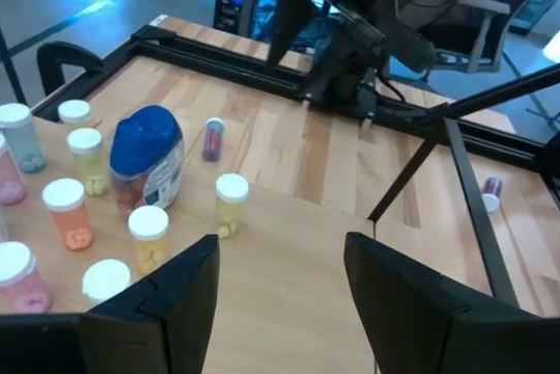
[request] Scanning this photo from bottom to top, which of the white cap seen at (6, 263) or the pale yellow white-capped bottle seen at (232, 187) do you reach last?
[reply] The pale yellow white-capped bottle.
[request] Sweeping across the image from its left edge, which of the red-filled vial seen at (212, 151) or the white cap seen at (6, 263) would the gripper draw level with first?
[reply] The white cap.
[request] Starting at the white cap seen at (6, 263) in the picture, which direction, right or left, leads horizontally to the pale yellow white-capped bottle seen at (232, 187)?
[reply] Right.
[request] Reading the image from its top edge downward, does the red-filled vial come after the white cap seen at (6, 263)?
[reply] No.
